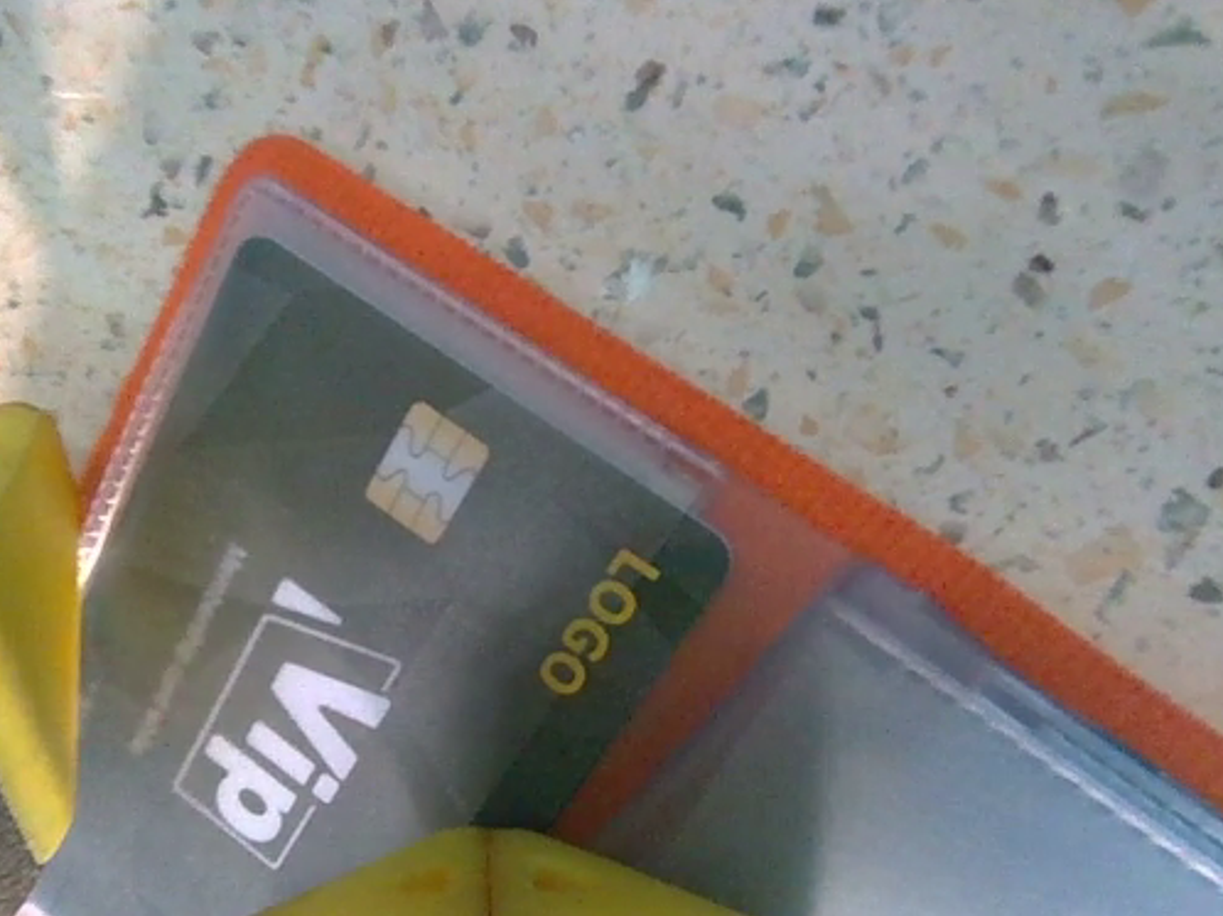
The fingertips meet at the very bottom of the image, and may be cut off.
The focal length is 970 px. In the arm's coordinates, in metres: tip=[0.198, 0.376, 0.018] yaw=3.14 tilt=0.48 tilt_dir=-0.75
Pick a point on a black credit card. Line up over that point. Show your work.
Black credit card: pixel (384, 610)
Spot straight below the gripper: (514, 850)
Offset right in the picture ≈ -0.014 m
Offset up in the picture ≈ 0.024 m
Picture right, in the arm's axes = (cos(yaw), sin(yaw)) = (cos(3.14), sin(3.14)) = (-1.000, 0.002)
Picture up, in the arm's axes = (-sin(yaw), cos(yaw)) = (-0.002, -1.000)
Move = offset right × picture right + offset up × picture up = -0.014 × (-1.000, 0.002) + 0.024 × (-0.002, -1.000) = (0.014, -0.024) m
Target = tip + move = (0.198, 0.376) + (0.014, -0.024) = (0.212, 0.352) m
Distance to move = √(0.014² + (-0.024)²) = 0.028 m
Lined up before moving (within 0.02 m)? 0.028 ≥ 0.02, so no
